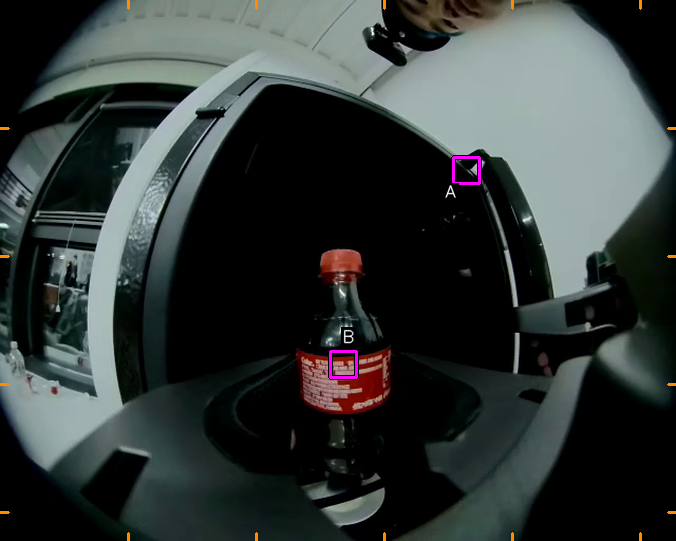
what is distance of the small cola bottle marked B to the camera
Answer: ~2.1 inches.
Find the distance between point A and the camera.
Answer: ~7.4 inches.
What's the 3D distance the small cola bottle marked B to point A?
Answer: ~12.2 inches.
